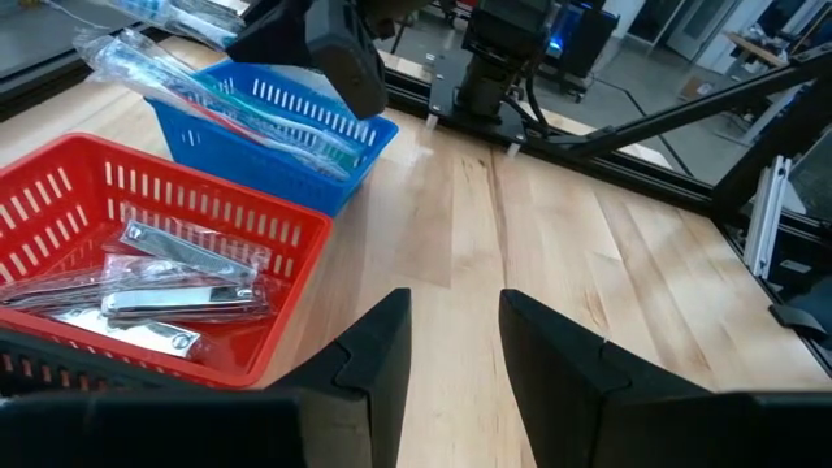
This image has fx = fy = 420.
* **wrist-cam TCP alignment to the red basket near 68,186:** Left 8 inches / up 0 inches
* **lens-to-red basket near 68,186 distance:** 9 inches
